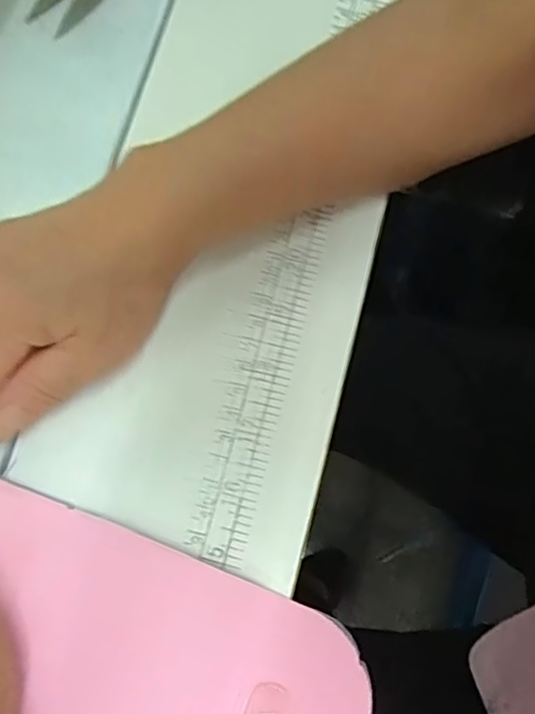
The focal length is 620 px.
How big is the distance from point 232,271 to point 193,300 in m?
0.021

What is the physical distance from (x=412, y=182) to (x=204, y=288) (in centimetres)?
9.9

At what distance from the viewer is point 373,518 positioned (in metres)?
0.928

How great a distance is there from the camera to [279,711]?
8.16 inches

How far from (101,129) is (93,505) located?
0.174 meters

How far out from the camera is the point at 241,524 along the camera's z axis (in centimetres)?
23.3

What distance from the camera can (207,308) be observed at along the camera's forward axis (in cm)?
26.4

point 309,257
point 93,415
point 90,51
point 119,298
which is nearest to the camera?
point 119,298

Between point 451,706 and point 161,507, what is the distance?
1.135 ft

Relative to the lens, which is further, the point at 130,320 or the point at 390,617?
the point at 390,617

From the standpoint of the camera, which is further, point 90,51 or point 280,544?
point 90,51

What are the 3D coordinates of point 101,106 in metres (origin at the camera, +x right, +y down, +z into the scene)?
(-0.078, -0.116, 0.304)

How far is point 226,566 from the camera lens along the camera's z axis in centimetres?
22.7

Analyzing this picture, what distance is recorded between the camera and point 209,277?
0.268 metres

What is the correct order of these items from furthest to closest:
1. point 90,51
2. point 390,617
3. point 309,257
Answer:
point 390,617 > point 90,51 > point 309,257

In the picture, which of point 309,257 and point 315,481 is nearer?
point 315,481

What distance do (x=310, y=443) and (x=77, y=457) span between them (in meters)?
0.093

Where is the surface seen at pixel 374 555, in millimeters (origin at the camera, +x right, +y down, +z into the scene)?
(163, 303, 922)

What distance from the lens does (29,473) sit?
0.240m

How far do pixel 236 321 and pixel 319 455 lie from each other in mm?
66

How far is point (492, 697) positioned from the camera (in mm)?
369

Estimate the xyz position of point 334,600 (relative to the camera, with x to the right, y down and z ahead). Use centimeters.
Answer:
(8.9, 32.3, 79.5)

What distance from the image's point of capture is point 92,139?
11.75 inches
